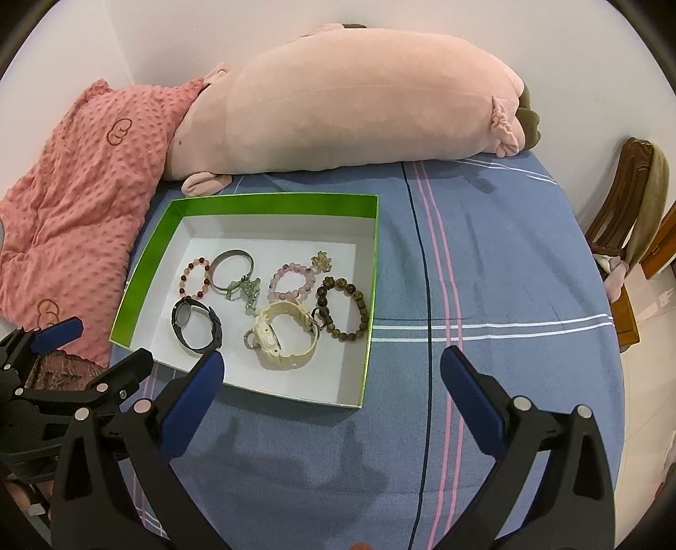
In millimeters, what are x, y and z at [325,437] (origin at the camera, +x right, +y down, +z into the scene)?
(-8, 154, 214)

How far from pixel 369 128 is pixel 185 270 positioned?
12.36 inches

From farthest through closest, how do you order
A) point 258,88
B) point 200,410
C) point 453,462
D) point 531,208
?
1. point 531,208
2. point 258,88
3. point 453,462
4. point 200,410

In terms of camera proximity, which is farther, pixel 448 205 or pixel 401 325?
pixel 448 205

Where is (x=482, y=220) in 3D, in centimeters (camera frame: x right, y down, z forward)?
(21.2, -7.9, 32.2)

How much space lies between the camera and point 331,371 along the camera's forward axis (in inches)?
9.61

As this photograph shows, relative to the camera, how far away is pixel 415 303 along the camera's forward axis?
0.274 m

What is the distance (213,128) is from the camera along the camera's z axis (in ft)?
1.095

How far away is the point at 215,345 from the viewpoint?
0.257 metres

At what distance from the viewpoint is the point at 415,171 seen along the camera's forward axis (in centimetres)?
38.2

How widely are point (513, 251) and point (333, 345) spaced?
0.878 feet

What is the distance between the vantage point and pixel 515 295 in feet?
0.862

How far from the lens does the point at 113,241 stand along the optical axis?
0.996 feet

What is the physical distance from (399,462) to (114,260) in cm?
45.8

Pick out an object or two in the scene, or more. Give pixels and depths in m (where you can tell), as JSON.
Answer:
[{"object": "pink dotted blanket", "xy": [76, 195]}, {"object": "long pink plush pillow", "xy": [359, 110], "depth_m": 0.291}, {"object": "wooden chair", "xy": [630, 220]}, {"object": "cream watch", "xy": [283, 339]}, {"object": "black watch", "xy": [197, 328], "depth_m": 0.278}, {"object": "brown bead bracelet", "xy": [342, 309]}]

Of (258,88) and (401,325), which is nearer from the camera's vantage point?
(401,325)

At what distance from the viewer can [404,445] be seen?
203mm

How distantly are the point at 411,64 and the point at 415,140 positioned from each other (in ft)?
0.381
